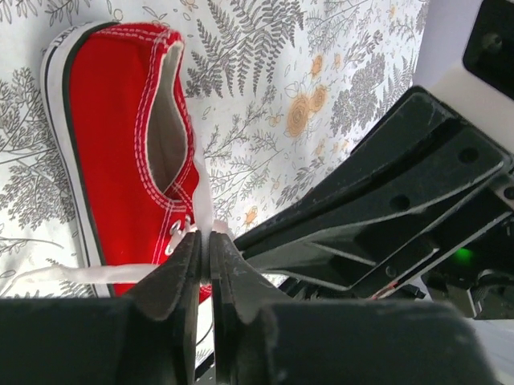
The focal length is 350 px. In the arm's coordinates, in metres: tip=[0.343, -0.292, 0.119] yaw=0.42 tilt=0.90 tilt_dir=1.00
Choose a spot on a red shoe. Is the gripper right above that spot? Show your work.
Red shoe: pixel (111, 86)
Spot straight below the gripper: (144, 206)
Error right in the image ≈ -0.008 m
Error up in the image ≈ 0.059 m
Image right, in the arm's axes = (cos(yaw), sin(yaw)) = (cos(0.42), sin(0.42)) = (0.913, 0.408)
Image up, in the arm's axes = (-sin(yaw), cos(yaw)) = (-0.408, 0.913)
Move = error right × image right + error up × image up = -0.008 × (0.913, 0.408) + 0.059 × (-0.408, 0.913) = (-0.031, 0.051) m
Goal = tip + move = (0.343, -0.292) + (-0.031, 0.051) = (0.312, -0.241) m
Length of the move = √((-0.031)² + 0.051²) = 0.060 m
Lined up (within 0.02 m)? 0.060 ≥ 0.02, so no
